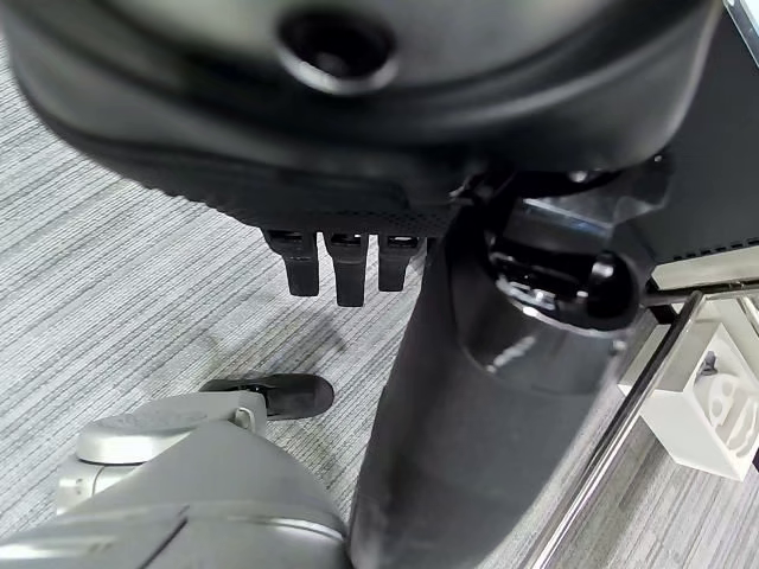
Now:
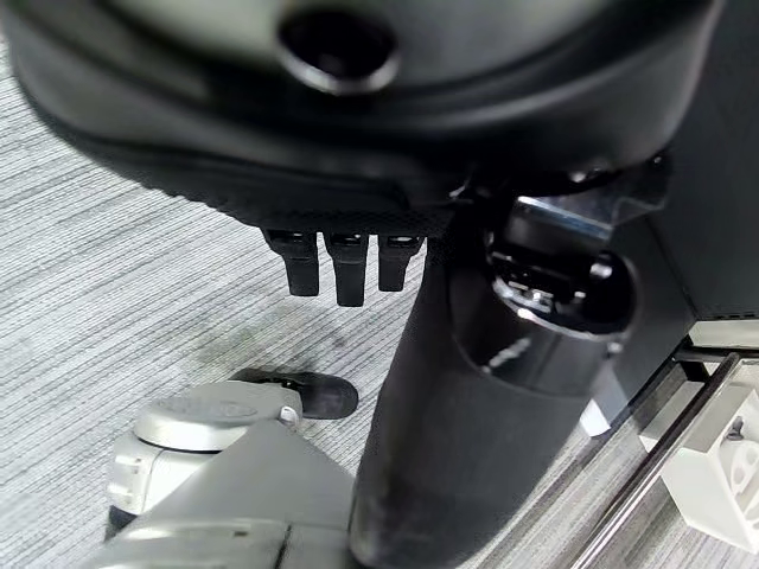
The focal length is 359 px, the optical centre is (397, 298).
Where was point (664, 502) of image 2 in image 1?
[651, 443]
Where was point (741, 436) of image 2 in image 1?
[715, 370]
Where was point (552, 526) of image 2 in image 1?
hidden
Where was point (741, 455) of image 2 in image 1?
[717, 388]
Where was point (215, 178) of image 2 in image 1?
on the gripper
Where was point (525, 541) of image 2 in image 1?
hidden
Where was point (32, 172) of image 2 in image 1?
out of view
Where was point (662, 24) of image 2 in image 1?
on the gripper
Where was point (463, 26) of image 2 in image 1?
on the gripper
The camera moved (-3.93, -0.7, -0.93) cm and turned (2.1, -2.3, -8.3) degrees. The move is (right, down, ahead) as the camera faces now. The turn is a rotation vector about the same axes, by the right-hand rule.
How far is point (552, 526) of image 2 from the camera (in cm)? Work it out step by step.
In image 1: hidden, so can't triangulate
Depth: about 67.0 cm
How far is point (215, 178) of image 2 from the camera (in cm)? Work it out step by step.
In image 1: it moves with the camera, so can't triangulate
Depth: about 6.4 cm
